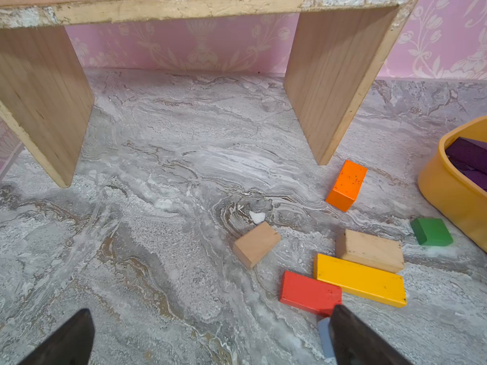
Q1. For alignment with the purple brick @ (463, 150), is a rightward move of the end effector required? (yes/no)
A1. Yes.

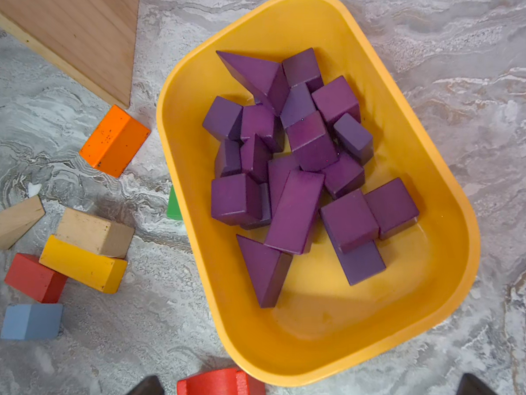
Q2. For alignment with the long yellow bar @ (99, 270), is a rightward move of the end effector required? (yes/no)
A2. No.

